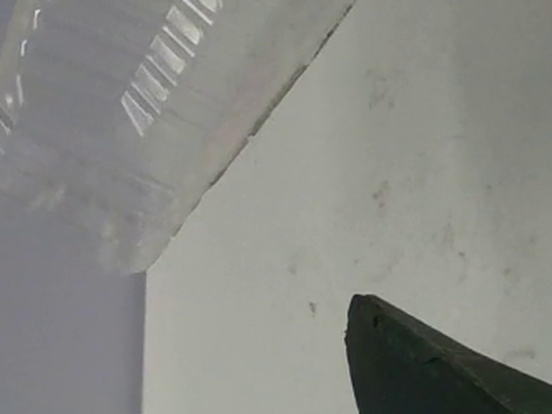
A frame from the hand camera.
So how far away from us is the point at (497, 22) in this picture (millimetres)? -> Approximately 399 millimetres.
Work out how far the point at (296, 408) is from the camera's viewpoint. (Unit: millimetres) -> I'd estimate 504 millimetres.
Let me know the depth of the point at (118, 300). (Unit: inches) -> About 28.1 inches from the camera.
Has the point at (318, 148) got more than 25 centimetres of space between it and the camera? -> yes
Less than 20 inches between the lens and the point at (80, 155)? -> yes
